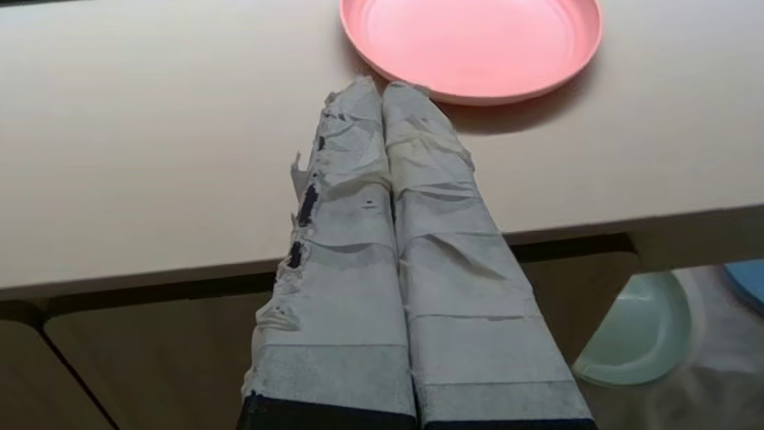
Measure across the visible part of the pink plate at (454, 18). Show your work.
Actual span ~ 19.3 cm
Opposite edges: (341, 18), (600, 18)
Apparent span = 600 - 341 = 259 px
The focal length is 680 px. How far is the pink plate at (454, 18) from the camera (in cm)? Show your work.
Distance = focal length * actual span / apparent span = 680 * 19.3 / 259 = 50.7 cm
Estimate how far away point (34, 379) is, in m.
0.48
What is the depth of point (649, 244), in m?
0.45
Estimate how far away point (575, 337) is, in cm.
54.4
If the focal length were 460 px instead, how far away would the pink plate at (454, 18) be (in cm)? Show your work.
Distance = focal length * actual span / apparent span = 460 * 19.3 / 259 = 34.3 cm
